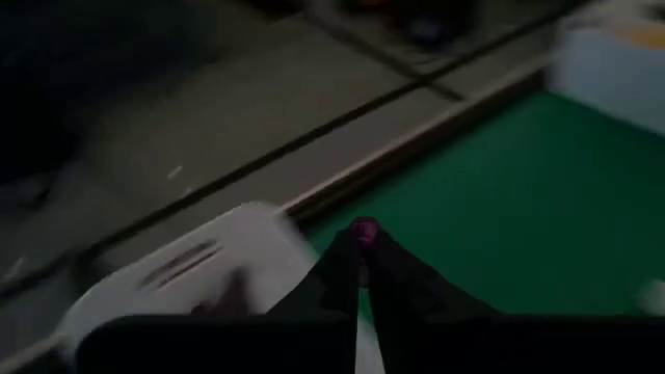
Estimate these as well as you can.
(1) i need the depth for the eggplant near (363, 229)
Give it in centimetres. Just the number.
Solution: 10
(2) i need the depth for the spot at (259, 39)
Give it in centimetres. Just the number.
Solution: 248
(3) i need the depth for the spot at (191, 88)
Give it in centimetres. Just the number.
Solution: 212
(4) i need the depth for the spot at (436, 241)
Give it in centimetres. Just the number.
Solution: 31
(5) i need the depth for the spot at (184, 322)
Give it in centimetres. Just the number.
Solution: 3
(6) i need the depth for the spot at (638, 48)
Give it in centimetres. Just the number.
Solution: 33
